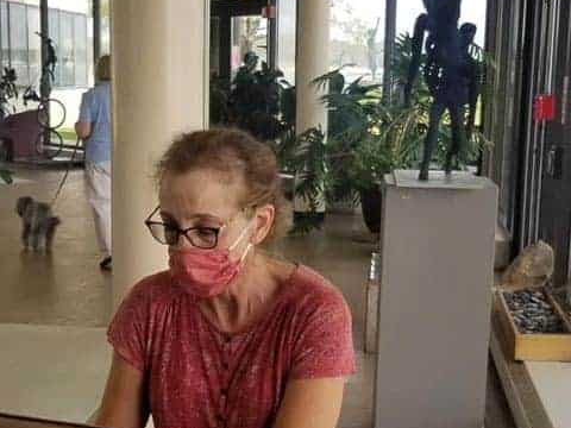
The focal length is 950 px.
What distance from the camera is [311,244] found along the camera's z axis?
816 centimetres

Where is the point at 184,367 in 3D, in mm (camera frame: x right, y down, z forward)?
(-181, 278, 1715)

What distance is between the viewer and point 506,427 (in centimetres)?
420

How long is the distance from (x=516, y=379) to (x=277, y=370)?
108 inches

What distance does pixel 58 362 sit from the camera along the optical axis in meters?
4.56

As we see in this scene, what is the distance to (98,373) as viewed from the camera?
14.3 ft

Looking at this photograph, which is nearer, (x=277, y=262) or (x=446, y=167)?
(x=277, y=262)

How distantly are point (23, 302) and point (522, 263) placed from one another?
302 centimetres

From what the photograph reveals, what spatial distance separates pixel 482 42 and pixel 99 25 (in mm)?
7063

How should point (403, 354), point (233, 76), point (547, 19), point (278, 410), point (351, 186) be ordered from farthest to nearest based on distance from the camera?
1. point (233, 76)
2. point (351, 186)
3. point (547, 19)
4. point (403, 354)
5. point (278, 410)

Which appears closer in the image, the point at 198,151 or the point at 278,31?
the point at 198,151

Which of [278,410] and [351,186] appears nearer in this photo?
[278,410]

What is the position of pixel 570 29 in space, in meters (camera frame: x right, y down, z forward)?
(1.54, -1.00, 5.23)

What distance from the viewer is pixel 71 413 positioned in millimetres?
3864

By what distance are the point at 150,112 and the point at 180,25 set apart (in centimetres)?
35

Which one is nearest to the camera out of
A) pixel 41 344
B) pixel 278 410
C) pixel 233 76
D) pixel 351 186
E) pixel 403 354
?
pixel 278 410

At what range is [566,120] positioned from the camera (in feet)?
17.1

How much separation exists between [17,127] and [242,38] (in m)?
4.65

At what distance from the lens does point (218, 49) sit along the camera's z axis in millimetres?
11783

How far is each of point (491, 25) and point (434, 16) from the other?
5369 mm

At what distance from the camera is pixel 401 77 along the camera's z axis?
28.2 feet

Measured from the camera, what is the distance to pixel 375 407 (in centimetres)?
388

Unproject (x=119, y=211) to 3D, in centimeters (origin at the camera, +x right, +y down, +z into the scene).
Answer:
(-66, -1, 378)
